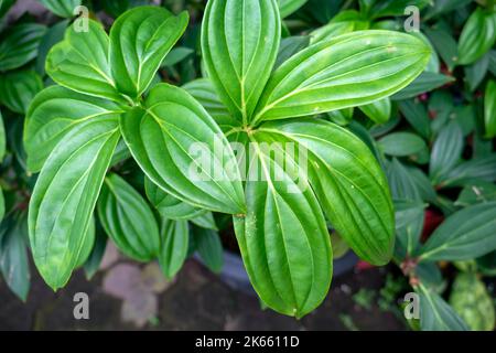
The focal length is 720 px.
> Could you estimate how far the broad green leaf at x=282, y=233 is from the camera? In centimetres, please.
53.4 centimetres
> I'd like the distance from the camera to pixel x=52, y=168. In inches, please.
21.2 inches
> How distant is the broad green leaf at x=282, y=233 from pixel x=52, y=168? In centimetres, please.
17.9 centimetres
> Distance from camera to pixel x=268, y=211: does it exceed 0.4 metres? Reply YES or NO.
YES
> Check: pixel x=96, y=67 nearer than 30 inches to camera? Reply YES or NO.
YES
